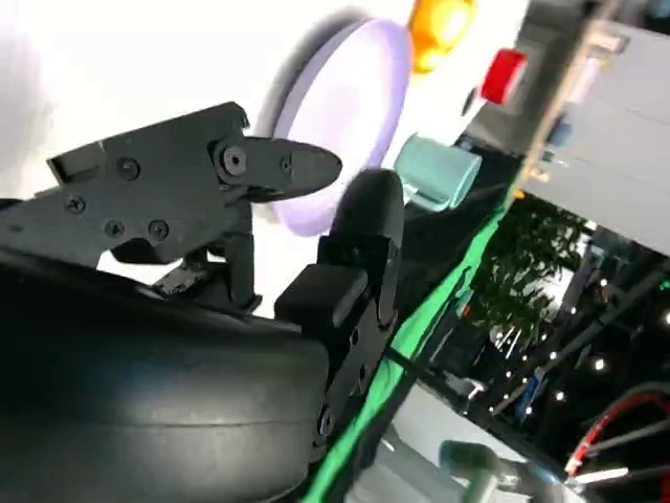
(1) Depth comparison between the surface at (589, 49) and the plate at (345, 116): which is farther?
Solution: Farther: the surface at (589, 49)
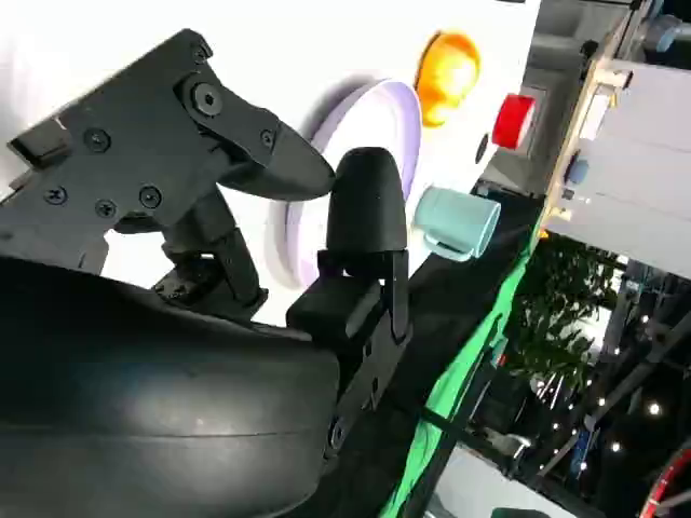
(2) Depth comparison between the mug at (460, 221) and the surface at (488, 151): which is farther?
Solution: Farther: the surface at (488, 151)
